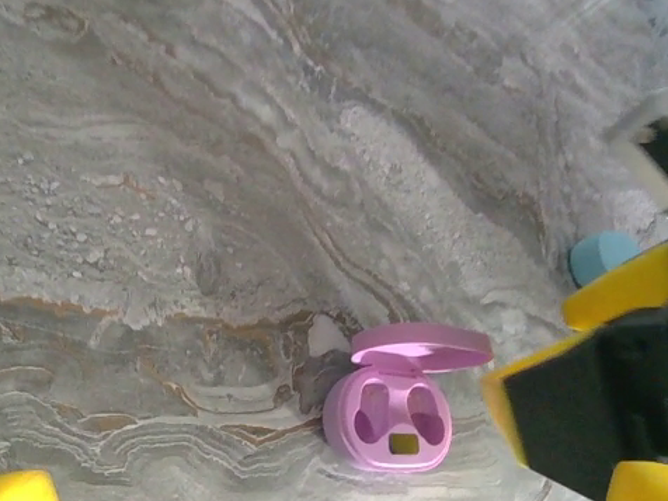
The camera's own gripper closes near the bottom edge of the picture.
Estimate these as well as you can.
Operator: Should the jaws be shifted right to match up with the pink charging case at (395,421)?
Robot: yes
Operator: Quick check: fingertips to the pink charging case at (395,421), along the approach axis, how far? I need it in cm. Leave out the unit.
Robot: 10.4
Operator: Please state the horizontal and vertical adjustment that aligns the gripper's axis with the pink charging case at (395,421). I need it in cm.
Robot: right: 2.6, then down: 6.8
